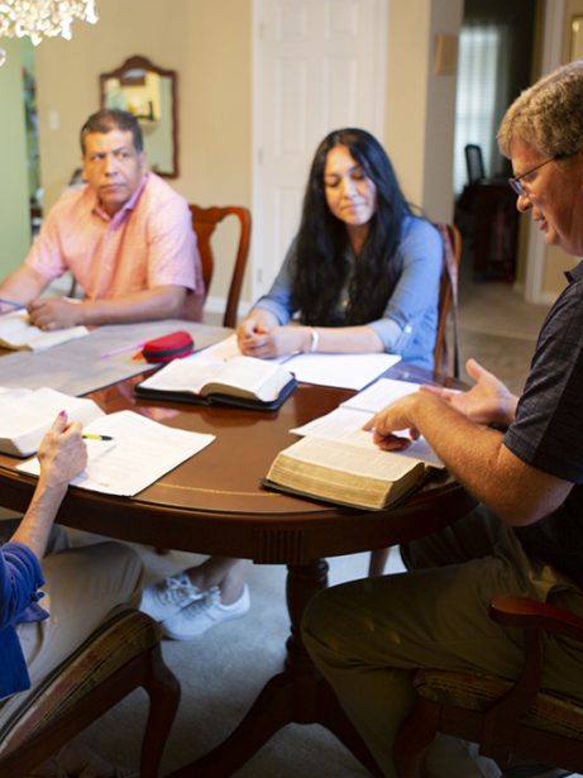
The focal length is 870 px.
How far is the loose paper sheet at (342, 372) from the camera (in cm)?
195.3
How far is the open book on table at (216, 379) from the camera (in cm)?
177.1
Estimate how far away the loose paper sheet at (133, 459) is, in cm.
147.9
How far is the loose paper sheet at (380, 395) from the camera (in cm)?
176.2
